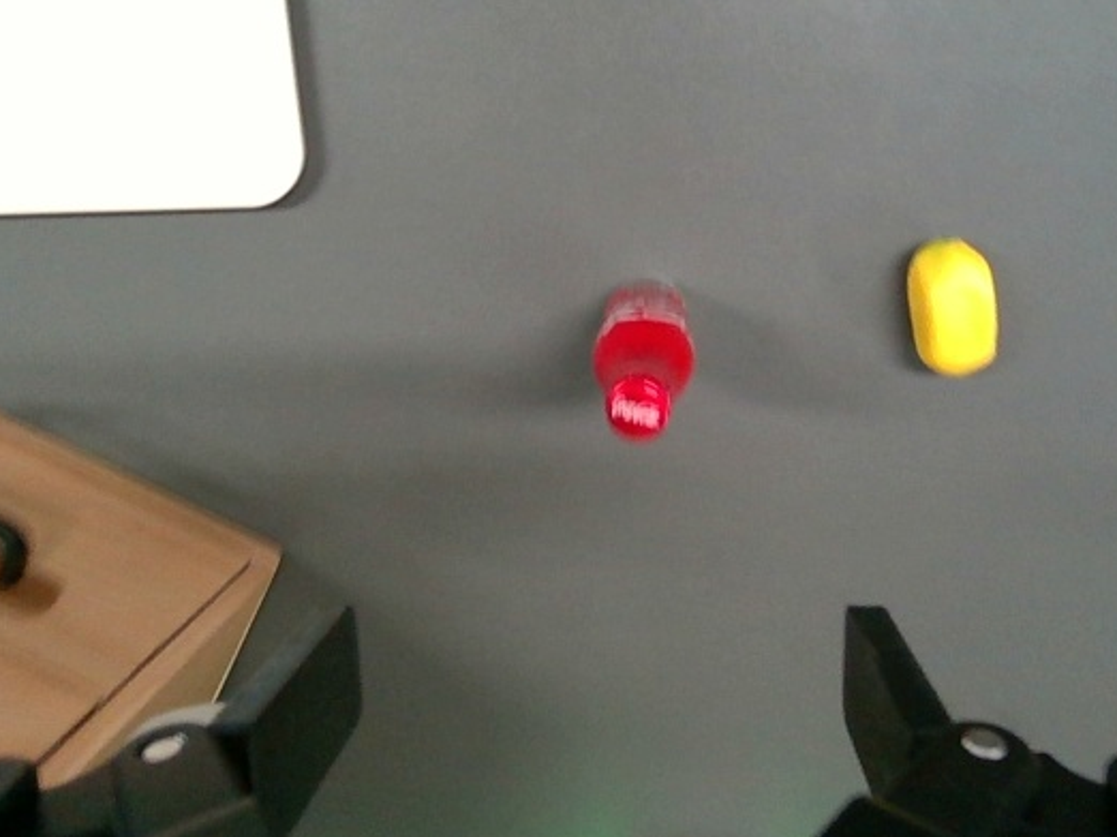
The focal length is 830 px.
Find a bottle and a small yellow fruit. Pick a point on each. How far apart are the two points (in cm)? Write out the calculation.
Bottle: at (645, 349), depth ≈ 39.9 cm
Small yellow fruit: at (955, 315), depth ≈ 47.4 cm
Gap across the image ≈ 18.0 cm
Depth gap = 47.4 - 39.9 = 7.5 cm
Total distance = √(gap across the image² + depth gap²) = √(18.0² + 7.5²) = 19.5 cm
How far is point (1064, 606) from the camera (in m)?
0.57
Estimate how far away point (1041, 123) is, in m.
0.49
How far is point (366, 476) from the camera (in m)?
0.55
